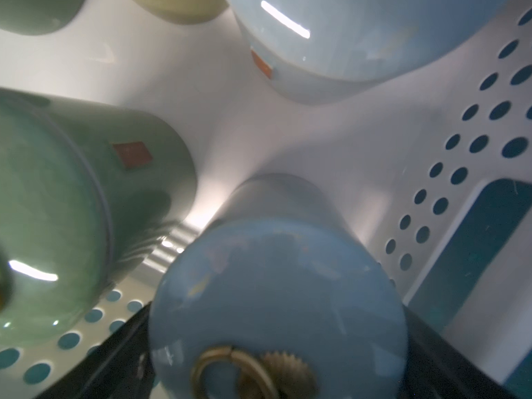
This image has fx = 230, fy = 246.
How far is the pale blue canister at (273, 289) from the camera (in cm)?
6.7
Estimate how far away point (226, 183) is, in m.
0.148
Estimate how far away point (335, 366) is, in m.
0.065
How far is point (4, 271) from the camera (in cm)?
6.1
